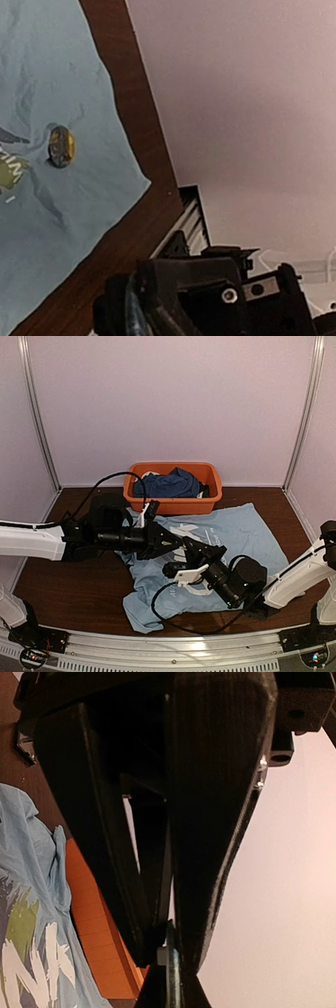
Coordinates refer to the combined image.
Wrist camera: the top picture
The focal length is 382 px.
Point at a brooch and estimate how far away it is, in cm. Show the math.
Position in the image: (60, 145)
Endpoints: (62, 126), (62, 168)
Apparent size = 168 − 126 = 42 px
Actual size ≈ 4.4 cm
Depth = focal length × actual size ÷ apparent size = 382 × 4.4 ÷ 42 = 40.0 cm
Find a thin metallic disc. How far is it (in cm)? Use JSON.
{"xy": [143, 322], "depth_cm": 9.3}
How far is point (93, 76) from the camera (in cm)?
47.1
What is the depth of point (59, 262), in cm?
36.1
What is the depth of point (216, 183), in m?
0.706
